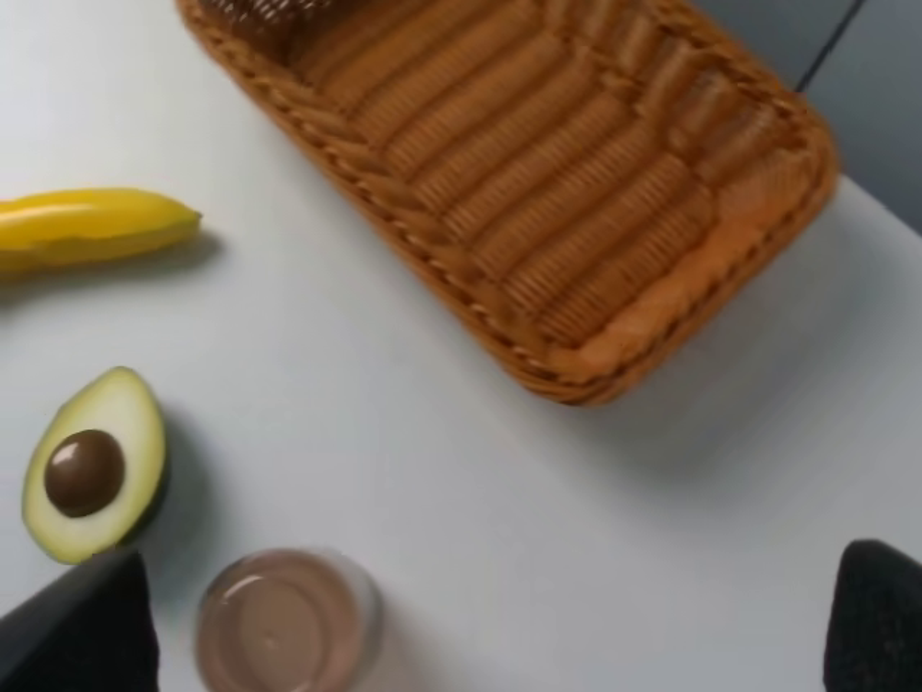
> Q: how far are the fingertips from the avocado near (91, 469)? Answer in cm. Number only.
31.9
